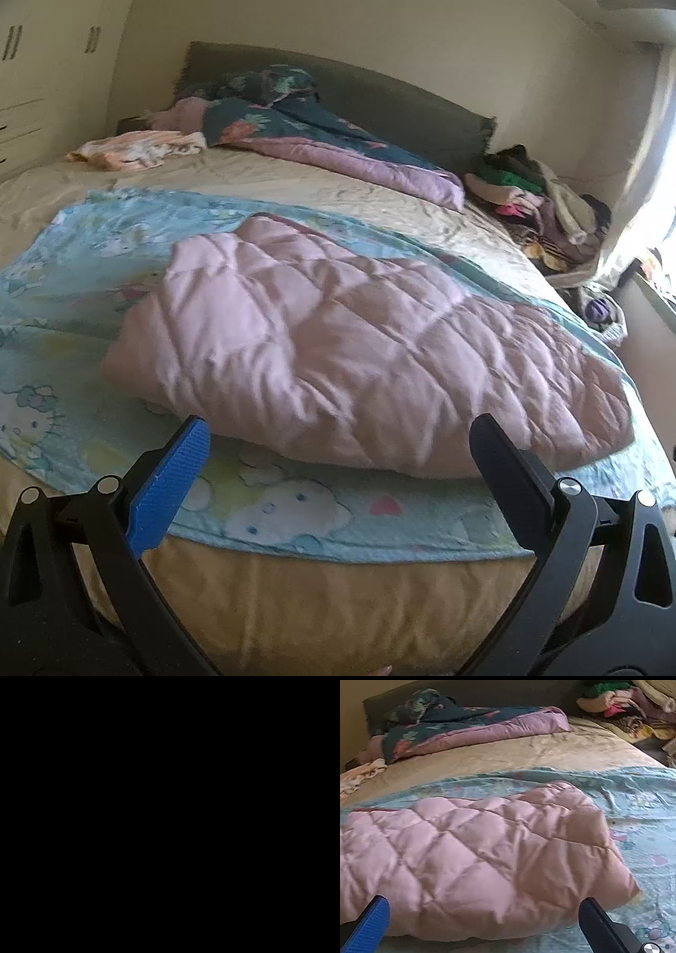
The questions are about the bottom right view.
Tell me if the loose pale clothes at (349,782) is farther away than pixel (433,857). Yes.
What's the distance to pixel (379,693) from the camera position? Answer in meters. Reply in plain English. From the lens, pixel (379,693) is about 1.998 meters away.
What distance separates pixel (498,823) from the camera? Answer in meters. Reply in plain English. The z-distance from the camera to pixel (498,823) is 0.319 meters.
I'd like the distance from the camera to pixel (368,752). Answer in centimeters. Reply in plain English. Seen from the camera, pixel (368,752) lies at a depth of 156.2 centimeters.
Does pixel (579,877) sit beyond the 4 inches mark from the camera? Yes.
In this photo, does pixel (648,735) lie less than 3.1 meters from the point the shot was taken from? Yes.
